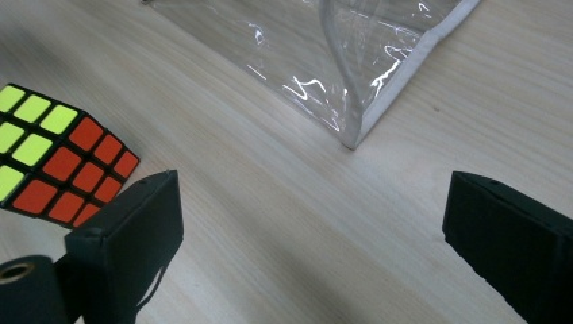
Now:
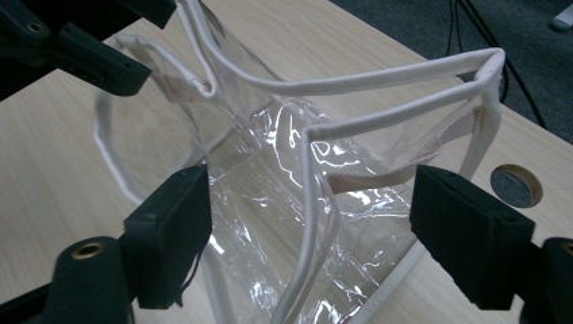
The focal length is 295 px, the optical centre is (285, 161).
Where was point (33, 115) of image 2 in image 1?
out of view
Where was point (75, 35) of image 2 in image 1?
moved
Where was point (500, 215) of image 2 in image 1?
on the gripper
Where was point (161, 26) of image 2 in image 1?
out of view
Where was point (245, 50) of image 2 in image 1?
out of view
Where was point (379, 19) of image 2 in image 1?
out of view
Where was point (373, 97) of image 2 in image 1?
out of view
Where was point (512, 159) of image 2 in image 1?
out of view
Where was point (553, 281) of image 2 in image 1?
on the gripper
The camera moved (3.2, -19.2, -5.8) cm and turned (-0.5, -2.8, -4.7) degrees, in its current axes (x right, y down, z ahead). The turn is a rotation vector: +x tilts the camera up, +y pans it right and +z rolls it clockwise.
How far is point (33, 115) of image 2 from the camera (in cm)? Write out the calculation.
Same point in image 1: out of view, so can't triangulate
Depth by eye ≈ 40.3 cm
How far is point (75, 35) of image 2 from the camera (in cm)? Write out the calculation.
Same point in image 1: it moved, so can't triangulate
Depth by eye ≈ 13.6 cm
